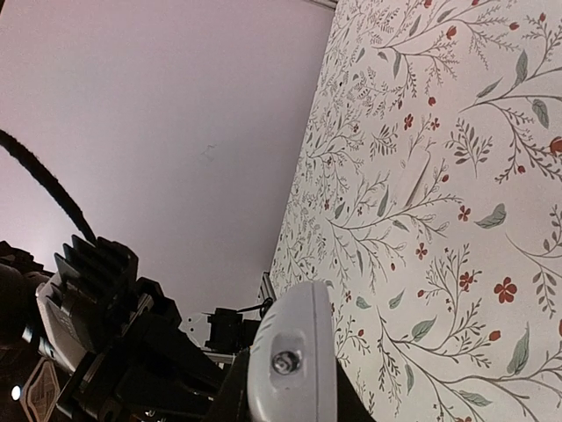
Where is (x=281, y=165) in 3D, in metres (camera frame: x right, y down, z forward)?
(-0.002, -0.108, 0.727)

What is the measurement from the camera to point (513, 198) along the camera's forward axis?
6.01 inches

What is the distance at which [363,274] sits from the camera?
1.050 feet

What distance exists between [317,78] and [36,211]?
82.1 centimetres

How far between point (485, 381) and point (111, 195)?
774 mm

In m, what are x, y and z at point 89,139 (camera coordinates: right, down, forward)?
(-0.472, -0.172, 0.615)

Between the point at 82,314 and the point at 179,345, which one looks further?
the point at 179,345

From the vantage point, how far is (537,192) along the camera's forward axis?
0.134m

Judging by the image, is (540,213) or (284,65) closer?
(540,213)

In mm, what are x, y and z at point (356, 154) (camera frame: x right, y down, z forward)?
(100, -75, 391)

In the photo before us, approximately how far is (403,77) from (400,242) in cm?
18.6

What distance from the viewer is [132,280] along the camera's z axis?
0.380 feet

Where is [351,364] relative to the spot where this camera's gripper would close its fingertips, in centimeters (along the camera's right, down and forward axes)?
(7.6, 11.9, 20.5)

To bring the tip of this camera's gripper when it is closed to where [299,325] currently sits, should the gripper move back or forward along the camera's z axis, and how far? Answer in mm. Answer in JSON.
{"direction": "back", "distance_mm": 34}

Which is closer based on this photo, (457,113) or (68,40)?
(457,113)

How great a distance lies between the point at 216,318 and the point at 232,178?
33.5 centimetres

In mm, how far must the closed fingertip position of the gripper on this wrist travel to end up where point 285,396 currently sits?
48

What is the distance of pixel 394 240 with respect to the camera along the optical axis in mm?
278

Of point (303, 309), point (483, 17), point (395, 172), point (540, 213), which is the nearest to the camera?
point (303, 309)

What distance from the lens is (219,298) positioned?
30.89 inches

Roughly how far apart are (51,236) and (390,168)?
32.42 inches

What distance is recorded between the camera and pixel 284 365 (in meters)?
0.053

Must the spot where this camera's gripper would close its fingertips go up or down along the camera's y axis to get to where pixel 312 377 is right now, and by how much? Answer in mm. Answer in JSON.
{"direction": "up", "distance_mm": 21}

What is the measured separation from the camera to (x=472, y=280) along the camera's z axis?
175mm

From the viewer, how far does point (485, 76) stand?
182 millimetres

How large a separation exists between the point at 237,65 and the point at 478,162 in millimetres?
606

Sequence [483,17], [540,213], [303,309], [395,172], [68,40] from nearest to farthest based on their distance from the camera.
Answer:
[303,309], [540,213], [483,17], [395,172], [68,40]
